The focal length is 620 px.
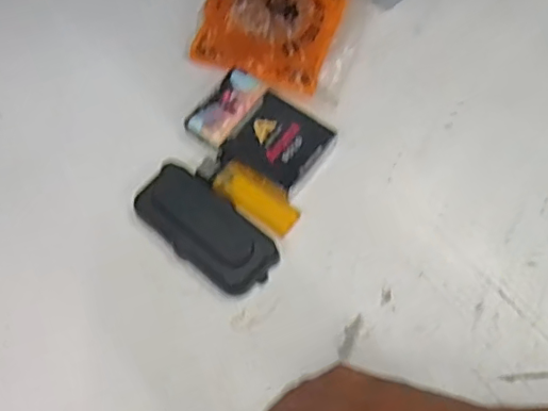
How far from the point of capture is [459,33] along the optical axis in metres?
0.51

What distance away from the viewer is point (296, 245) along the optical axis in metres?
0.44

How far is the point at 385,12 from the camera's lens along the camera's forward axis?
50.4 centimetres

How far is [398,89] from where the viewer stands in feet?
1.59

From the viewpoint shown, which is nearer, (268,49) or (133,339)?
(133,339)

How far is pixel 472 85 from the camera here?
488 mm

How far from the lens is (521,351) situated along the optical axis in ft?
1.35

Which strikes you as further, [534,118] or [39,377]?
[534,118]

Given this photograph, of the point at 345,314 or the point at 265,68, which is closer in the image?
the point at 345,314

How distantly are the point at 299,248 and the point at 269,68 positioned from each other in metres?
0.14

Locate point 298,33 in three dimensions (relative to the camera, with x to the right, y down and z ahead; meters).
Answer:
(0.018, -0.129, 0.476)

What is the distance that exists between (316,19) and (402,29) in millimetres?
71

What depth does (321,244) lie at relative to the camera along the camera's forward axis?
43.9 centimetres

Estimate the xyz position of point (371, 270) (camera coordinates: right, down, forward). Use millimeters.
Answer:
(68, 46, 432)

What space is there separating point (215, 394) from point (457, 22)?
345 millimetres

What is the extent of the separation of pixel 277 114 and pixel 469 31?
17.4 cm

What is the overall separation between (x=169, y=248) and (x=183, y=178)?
0.168ft

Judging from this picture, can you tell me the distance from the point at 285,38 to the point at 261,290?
190mm

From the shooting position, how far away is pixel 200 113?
1.518ft

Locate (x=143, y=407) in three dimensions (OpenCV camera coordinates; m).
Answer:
(-0.086, 0.133, 0.400)

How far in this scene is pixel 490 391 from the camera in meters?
0.40
